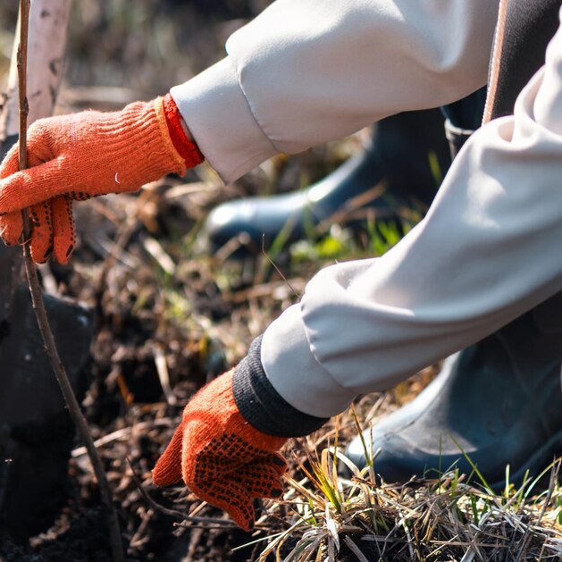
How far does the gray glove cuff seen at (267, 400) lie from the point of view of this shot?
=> 1.024 m
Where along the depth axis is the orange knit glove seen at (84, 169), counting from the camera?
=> 1.088 m
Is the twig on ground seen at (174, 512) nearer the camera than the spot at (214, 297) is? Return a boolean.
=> True
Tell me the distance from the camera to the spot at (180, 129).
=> 1.118 m
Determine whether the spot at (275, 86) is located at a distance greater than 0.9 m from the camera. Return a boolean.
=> True
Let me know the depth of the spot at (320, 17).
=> 1.086 m
